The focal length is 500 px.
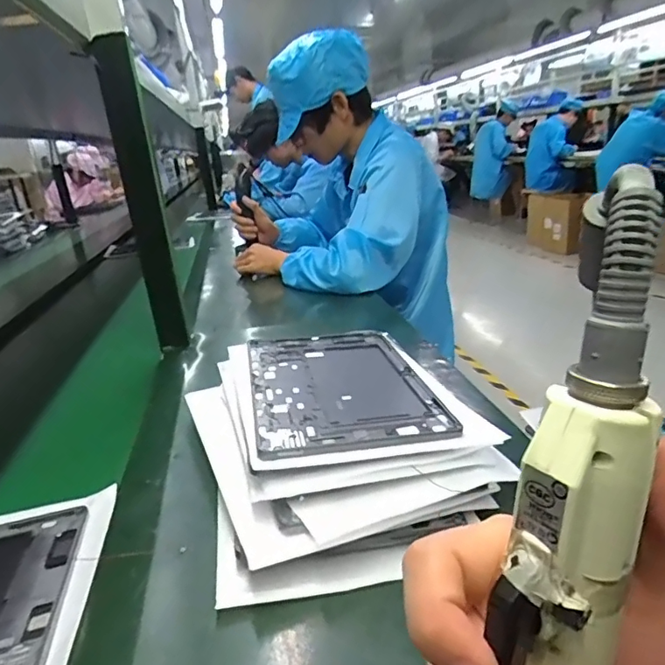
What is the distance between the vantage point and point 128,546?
38.1 centimetres

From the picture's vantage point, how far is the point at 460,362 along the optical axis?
7.050 ft

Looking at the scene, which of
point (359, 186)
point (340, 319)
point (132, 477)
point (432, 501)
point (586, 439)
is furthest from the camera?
point (359, 186)

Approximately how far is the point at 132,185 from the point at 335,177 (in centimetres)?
60.4

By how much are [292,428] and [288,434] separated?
0.042 feet

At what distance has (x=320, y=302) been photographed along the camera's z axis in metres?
0.997

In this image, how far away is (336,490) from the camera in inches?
14.78

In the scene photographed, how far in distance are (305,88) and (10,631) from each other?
980mm

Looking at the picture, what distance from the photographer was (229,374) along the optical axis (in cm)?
55.8

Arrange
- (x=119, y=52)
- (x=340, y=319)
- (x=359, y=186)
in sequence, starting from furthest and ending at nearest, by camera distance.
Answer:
1. (x=359, y=186)
2. (x=340, y=319)
3. (x=119, y=52)

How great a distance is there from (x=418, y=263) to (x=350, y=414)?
774 mm

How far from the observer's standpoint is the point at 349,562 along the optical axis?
0.355 meters

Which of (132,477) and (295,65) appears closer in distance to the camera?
(132,477)

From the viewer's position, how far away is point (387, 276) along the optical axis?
1035mm

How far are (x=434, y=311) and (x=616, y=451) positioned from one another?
3.686ft

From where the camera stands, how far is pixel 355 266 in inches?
38.32

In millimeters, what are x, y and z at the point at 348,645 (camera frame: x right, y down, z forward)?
(10, 187, 301)

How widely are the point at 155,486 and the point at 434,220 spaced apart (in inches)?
34.08

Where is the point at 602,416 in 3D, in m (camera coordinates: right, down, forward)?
(0.072, 0.023, 0.135)

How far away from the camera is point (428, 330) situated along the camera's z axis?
125.2 cm

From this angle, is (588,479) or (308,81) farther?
(308,81)

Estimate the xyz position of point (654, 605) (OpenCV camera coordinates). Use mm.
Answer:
(103, 88, 162)

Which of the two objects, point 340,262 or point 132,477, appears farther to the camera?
point 340,262
